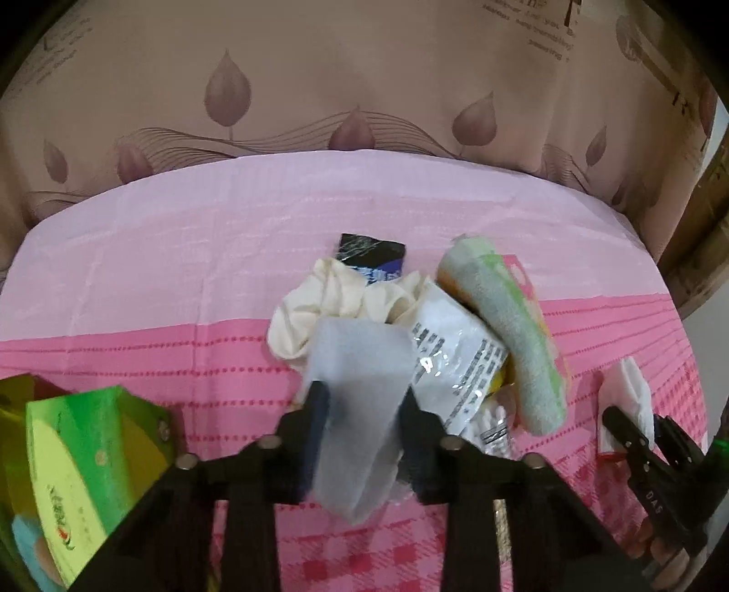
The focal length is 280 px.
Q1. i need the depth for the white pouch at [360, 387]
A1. 10.5 centimeters.

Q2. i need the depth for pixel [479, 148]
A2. 29.1 centimeters.

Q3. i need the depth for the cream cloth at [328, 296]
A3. 14.1 centimeters.

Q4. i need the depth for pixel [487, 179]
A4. 28.5 centimeters.

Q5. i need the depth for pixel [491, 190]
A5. 27.5 centimeters.

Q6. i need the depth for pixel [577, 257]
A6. 24.5 centimeters.

